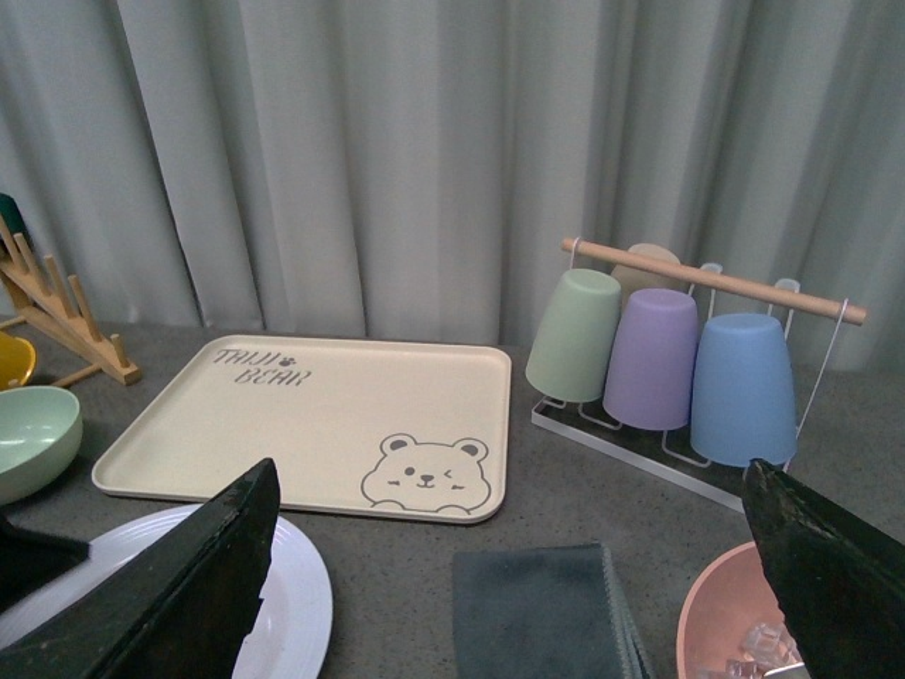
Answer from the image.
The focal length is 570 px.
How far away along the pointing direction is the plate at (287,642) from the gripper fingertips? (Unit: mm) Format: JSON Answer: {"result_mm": 135}
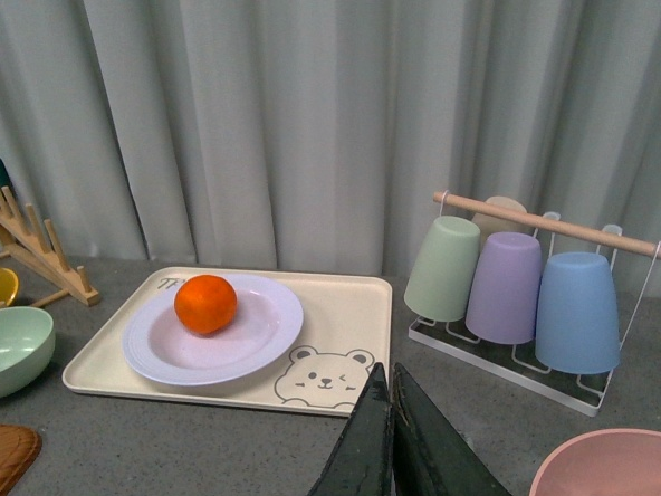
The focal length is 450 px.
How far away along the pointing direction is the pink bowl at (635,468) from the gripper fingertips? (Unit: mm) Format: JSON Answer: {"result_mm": 138}
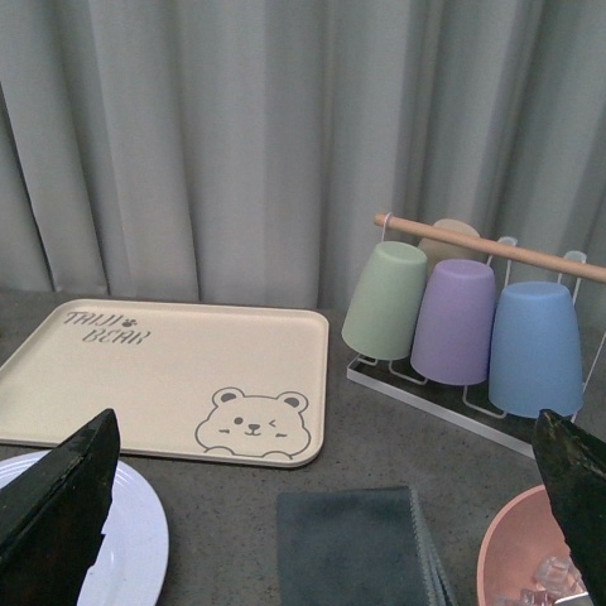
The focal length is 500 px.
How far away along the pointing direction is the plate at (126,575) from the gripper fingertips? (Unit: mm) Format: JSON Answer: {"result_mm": 138}
